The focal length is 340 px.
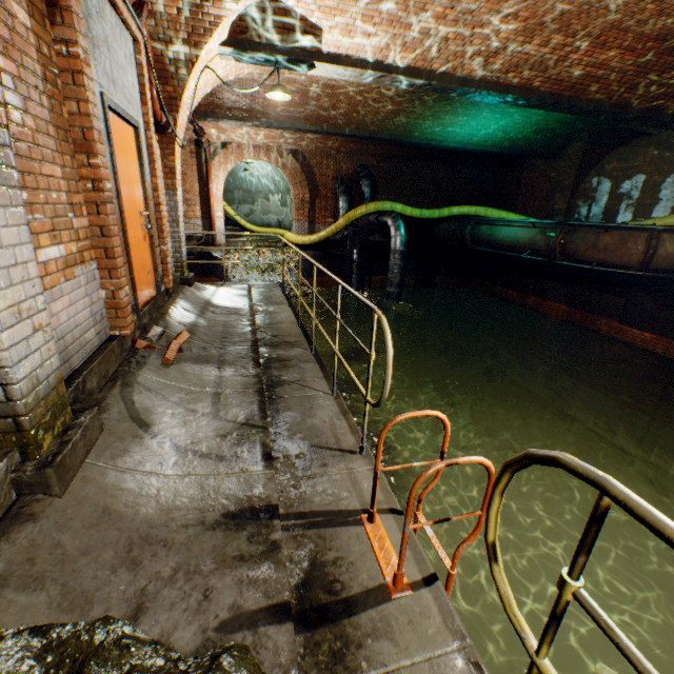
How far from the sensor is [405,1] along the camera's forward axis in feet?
15.2

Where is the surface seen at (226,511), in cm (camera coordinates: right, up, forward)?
(-70, -112, 216)

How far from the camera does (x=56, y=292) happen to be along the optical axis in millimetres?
2422

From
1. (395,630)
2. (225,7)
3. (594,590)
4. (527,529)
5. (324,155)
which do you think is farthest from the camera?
(324,155)

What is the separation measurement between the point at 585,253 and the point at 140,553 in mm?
11104

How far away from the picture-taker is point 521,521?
878 cm

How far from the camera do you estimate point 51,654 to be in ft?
4.12

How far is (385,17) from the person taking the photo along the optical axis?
16.1ft

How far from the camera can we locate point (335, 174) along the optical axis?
51.1ft

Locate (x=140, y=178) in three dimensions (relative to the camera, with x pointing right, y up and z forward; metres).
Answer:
(-2.56, 2.07, 4.39)

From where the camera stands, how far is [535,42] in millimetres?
5430

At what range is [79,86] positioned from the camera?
2.67 metres

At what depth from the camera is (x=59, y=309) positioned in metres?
2.45

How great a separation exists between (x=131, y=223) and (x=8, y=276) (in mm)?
2618

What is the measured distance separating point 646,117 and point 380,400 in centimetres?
1001

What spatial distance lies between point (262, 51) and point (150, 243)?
3.66 m

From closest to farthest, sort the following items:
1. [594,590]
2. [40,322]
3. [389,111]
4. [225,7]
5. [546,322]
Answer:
[40,322]
[225,7]
[594,590]
[389,111]
[546,322]

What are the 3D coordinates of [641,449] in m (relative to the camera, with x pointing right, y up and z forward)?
(8.85, -3.26, 9.78)

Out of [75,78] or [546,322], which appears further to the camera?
[546,322]

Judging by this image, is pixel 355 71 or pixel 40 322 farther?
pixel 355 71

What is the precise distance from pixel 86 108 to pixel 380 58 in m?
5.05

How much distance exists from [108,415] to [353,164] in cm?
1584

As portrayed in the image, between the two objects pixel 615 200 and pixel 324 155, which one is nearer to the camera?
pixel 615 200
